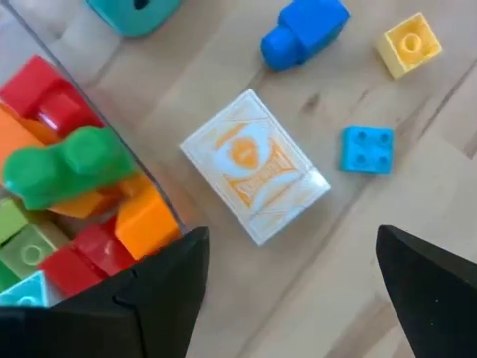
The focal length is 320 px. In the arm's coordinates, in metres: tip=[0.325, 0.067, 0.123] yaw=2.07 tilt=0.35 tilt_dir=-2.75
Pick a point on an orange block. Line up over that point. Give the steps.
Orange block: at (147, 229)
Spot straight below the gripper: (274, 209)
Offset right in the picture ~ -0.073 m
Offset up in the picture ~ -0.006 m
Picture right, in the arm's axes = (cos(yaw), sin(yaw)) = (cos(2.07), sin(2.07)) = (-0.479, 0.878)
Picture up, in the arm's axes = (-sin(yaw), cos(yaw)) = (-0.878, -0.479)
Move = offset right * picture right + offset up * picture up = -0.073 * (-0.479, 0.878) + (-0.006) * (-0.878, -0.479) = (0.040, -0.061) m
Target = tip + move = (0.325, 0.067) + (0.040, -0.061) = (0.365, 0.006) m
Length of the move = sqrt(0.040**2 + (-0.061)**2) = 0.073 m
Lined up before the move (within 0.02 m)? 0.073 >= 0.02, so no
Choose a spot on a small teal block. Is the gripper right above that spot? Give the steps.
Small teal block: at (368, 142)
Spot straight below the gripper: (274, 209)
Offset right in the picture ~ 0.067 m
Offset up in the picture ~ 0.047 m
Picture right, in the arm's axes = (cos(yaw), sin(yaw)) = (cos(2.07), sin(2.07)) = (-0.479, 0.878)
Picture up, in the arm's axes = (-sin(yaw), cos(yaw)) = (-0.878, -0.479)
Move = offset right * picture right + offset up * picture up = 0.067 * (-0.479, 0.878) + 0.047 * (-0.878, -0.479) = (-0.073, 0.036) m
Target = tip + move = (0.325, 0.067) + (-0.073, 0.036) = (0.252, 0.103) m
Length of the move = sqrt((-0.073)**2 + 0.036**2) = 0.081 m
Lined up (within 0.02 m)? 0.081 >= 0.02, so no
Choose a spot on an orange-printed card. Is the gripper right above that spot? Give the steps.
Orange-printed card: at (241, 150)
Spot straight below the gripper: (274, 209)
Offset right in the picture ~ -0.023 m
Offset up in the picture ~ 0.041 m
Picture right, in the arm's axes = (cos(yaw), sin(yaw)) = (cos(2.07), sin(2.07)) = (-0.479, 0.878)
Picture up, in the arm's axes = (-sin(yaw), cos(yaw)) = (-0.878, -0.479)
Move = offset right * picture right + offset up * picture up = -0.023 * (-0.479, 0.878) + 0.041 * (-0.878, -0.479) = (-0.025, -0.040) m
Target = tip + move = (0.325, 0.067) + (-0.025, -0.040) = (0.300, 0.027) m
Length of the move = sqrt((-0.025)**2 + (-0.040)**2) = 0.047 m
Lined up (within 0.02 m)? 0.047 >= 0.02, so no
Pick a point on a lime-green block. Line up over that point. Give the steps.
Lime-green block: at (52, 173)
Spot straight below the gripper: (274, 209)
Offset right in the picture ~ -0.123 m
Offset up in the picture ~ 0.025 m
Picture right, in the arm's axes = (cos(yaw), sin(yaw)) = (cos(2.07), sin(2.07)) = (-0.479, 0.878)
Picture up, in the arm's axes = (-sin(yaw), cos(yaw)) = (-0.878, -0.479)
Move = offset right * picture right + offset up * picture up = -0.123 * (-0.479, 0.878) + 0.025 * (-0.878, -0.479) = (0.037, -0.120) m
Target = tip + move = (0.325, 0.067) + (0.037, -0.120) = (0.362, -0.053) m
Length of the move = sqrt(0.037**2 + (-0.120)**2) = 0.126 m
Lined up before the move (within 0.02 m)? 0.126 >= 0.02, so no
